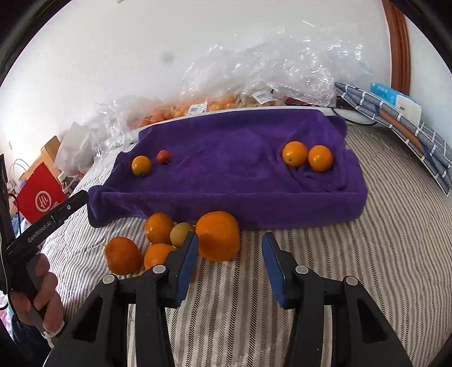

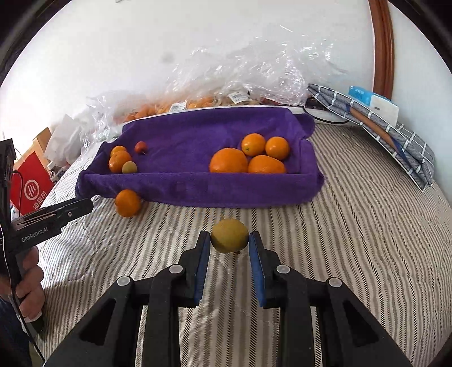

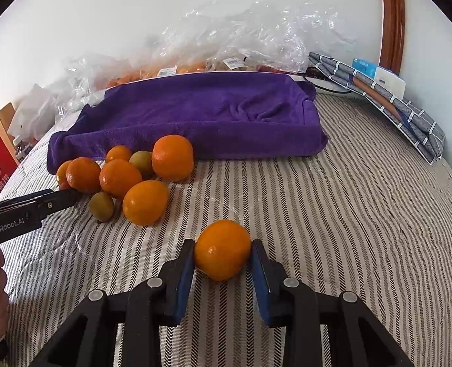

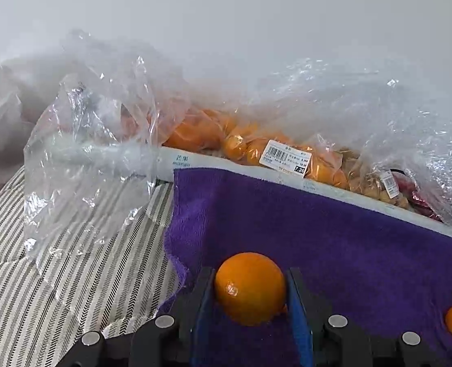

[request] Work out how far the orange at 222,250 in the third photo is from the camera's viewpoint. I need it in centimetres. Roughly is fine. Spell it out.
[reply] Ten centimetres
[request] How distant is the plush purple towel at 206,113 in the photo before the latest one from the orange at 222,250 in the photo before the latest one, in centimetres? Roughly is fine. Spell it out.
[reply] Twenty-one centimetres
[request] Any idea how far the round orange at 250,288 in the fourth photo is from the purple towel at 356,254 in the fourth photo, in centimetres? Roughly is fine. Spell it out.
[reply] Seventeen centimetres
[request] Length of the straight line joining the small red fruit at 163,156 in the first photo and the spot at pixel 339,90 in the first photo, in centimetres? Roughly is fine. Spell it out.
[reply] Thirty-seven centimetres
